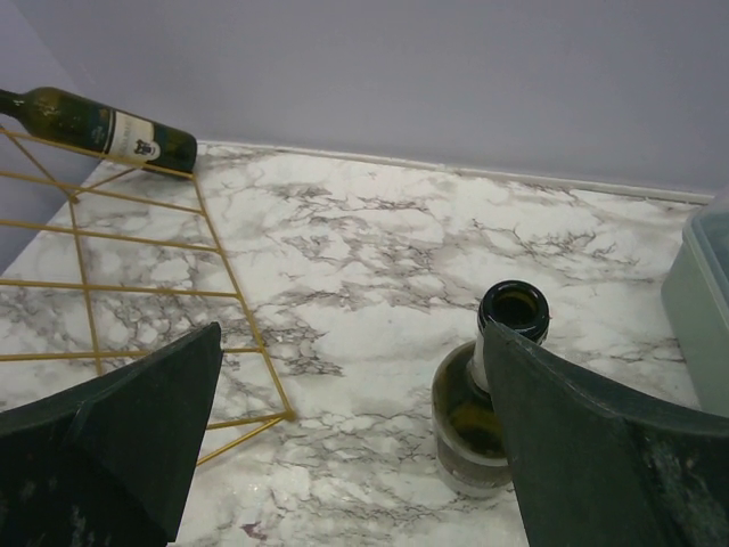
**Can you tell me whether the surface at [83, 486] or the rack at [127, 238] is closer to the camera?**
The closer one is the surface at [83, 486].

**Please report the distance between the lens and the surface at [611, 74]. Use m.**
Roughly 0.484 m from the viewpoint.

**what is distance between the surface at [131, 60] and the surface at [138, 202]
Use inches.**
Best guess: 8.5 in.

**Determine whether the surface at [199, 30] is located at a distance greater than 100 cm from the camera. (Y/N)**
N

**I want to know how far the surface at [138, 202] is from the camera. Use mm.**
Estimated at 698 mm.

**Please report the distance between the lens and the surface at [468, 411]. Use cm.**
It's about 25.2 cm away.

